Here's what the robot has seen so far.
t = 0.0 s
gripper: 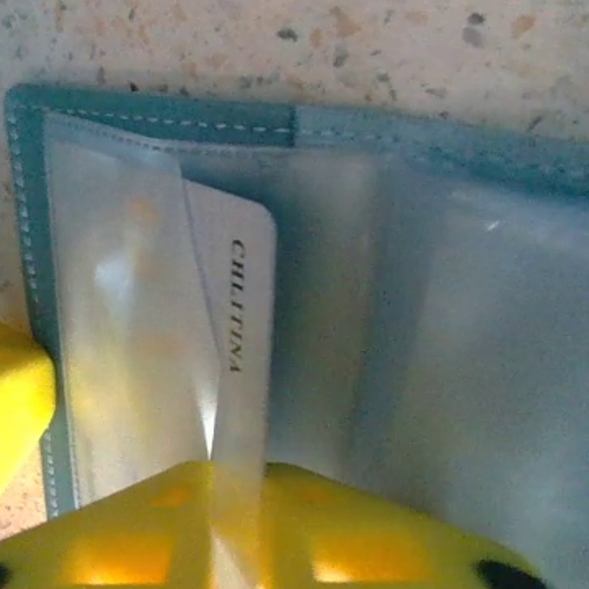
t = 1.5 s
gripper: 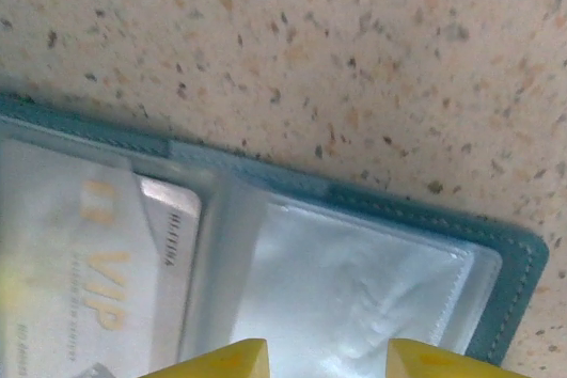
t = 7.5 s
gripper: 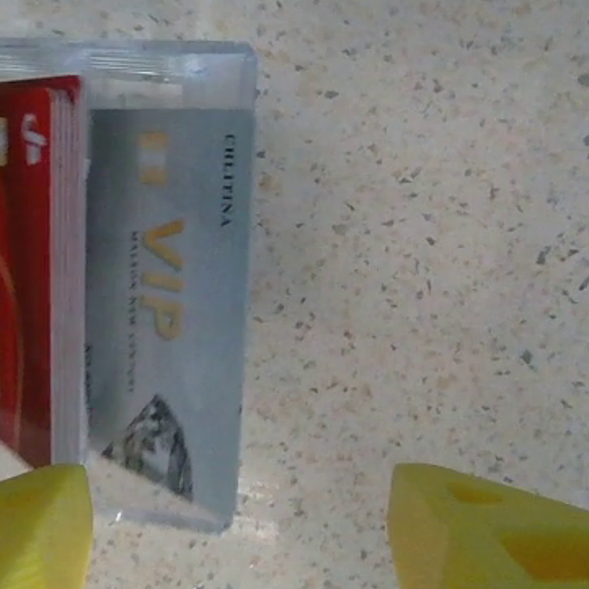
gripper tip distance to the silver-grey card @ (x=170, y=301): 5.3 cm
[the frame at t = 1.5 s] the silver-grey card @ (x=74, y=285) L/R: left
